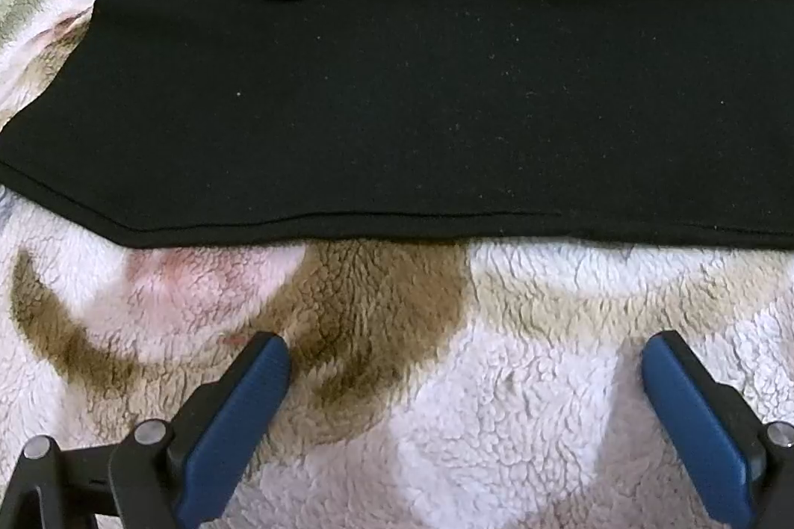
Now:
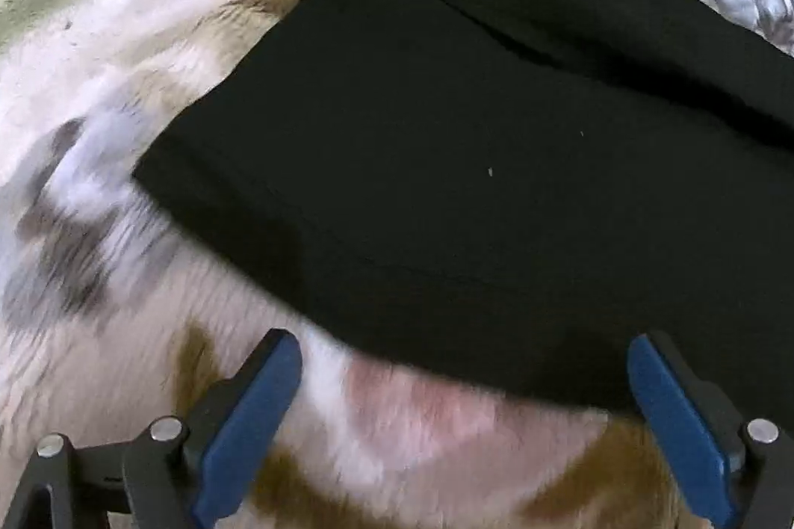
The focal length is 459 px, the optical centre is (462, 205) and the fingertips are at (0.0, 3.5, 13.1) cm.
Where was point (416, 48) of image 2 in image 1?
[176, 26]
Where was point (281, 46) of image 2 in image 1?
[77, 62]
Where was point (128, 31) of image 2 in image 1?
out of view
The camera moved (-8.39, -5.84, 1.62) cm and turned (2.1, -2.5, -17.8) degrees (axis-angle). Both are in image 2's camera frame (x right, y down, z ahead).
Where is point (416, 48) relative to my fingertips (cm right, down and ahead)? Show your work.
Same point in image 1: (176, 26)
Lens distortion: too large to triangulate
Estimated depth ≈ 17.6 cm
Right of the camera ≈ -1.9 cm
Down from the camera ≈ -6.3 cm
Offset = (right, down, depth) - fingertips = (-1.9, -6.3, 17.6) - (0.0, 3.5, 13.1) = (-1.9, -9.8, 4.5) cm
Between the fingers? no
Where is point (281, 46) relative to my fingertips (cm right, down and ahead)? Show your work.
Same point in image 1: (77, 62)
Lens distortion: too large to triangulate
Estimated depth ≈ 14.9 cm
Right of the camera ≈ -6.5 cm
Down from the camera ≈ -5.7 cm
Offset = (right, down, depth) - fingertips = (-6.5, -5.7, 14.9) - (0.0, 3.5, 13.1) = (-6.5, -9.2, 1.8) cm
Between the fingers? no
